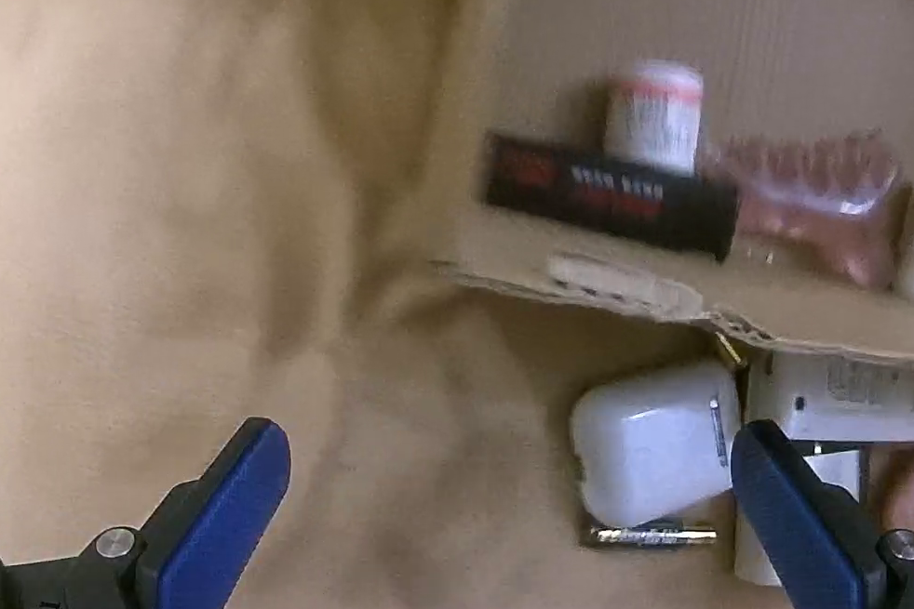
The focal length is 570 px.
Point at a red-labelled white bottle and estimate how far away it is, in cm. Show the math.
Pixel: (652, 116)
Edge pixels: (606, 109), (700, 120)
Size in pixels = √((700 - 606)² + (120 - 109)²) = 95 px
True size ≈ 2.6 cm
Distance from the camera = focal length × true size / size in pixels = 570 × 2.6 / 95 = 15.6 cm
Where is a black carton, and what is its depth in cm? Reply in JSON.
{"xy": [611, 195], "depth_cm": 13.9}
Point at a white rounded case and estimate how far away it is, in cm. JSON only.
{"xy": [652, 437], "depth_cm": 14.5}
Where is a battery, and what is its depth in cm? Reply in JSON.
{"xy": [652, 535], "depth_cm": 15.2}
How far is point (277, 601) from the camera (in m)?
0.128
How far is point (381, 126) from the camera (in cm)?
15.2
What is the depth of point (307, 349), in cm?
14.1
